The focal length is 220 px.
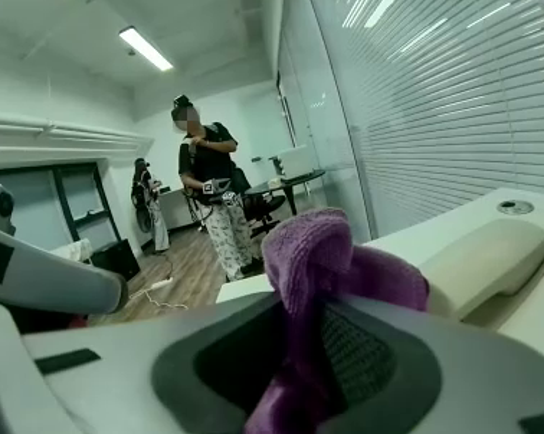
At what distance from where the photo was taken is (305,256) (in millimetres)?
98

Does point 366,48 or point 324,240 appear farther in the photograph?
point 366,48

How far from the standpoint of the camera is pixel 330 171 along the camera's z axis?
6.127 ft

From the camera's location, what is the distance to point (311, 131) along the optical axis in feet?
6.856

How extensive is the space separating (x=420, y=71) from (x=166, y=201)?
15.295ft

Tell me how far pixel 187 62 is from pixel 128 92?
1.377m

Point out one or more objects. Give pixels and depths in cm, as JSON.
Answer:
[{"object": "purple cloth", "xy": [318, 272], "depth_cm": 10.1}]

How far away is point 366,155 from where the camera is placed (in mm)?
1051

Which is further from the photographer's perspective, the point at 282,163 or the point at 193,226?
the point at 193,226

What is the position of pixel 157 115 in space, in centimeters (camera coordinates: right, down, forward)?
(-236.0, -196.1, 388.9)

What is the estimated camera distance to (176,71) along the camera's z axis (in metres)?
3.676

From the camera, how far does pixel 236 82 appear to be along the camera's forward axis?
12.491ft

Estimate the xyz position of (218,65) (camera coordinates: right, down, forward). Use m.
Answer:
(-1.164, -2.982, 3.699)

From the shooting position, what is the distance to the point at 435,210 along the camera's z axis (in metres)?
0.623

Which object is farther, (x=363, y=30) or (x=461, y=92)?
(x=363, y=30)

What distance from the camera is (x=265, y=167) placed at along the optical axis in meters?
4.182

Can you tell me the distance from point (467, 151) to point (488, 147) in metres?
0.074

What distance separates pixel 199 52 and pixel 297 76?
2.857 m
